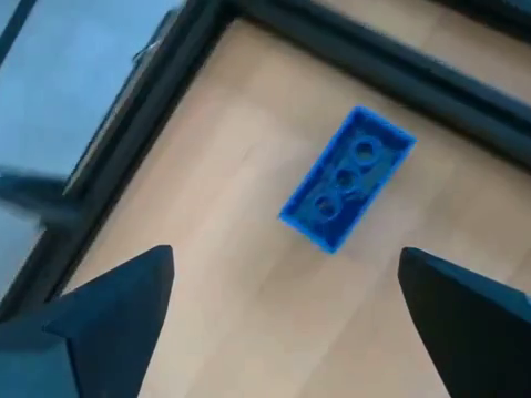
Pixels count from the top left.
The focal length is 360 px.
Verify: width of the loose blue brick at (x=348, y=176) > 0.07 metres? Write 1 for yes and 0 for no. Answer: 0
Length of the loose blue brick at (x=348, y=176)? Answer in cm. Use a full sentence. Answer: The real-world length of the loose blue brick at (x=348, y=176) comes to approximately 6.5 centimetres.
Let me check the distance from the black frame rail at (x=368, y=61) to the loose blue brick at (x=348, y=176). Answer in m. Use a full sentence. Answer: Going straight from the black frame rail at (x=368, y=61) to the loose blue brick at (x=348, y=176) covers 0.065 metres.
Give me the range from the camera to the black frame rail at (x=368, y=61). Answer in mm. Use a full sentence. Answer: The distance from the camera to the black frame rail at (x=368, y=61) is 187 millimetres.
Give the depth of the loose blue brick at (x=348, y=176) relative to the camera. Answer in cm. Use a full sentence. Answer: The camera is separated from the loose blue brick at (x=348, y=176) by 17.2 centimetres.
